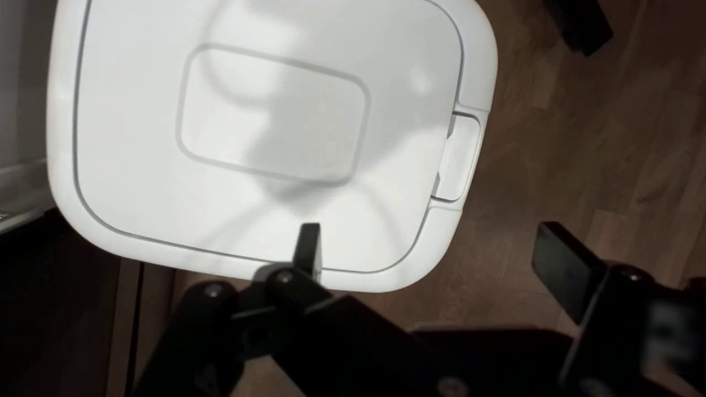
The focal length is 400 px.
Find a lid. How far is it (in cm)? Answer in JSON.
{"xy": [270, 220], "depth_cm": 37.6}
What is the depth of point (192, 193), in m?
0.37
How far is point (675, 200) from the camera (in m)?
1.13
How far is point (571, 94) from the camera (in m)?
1.02
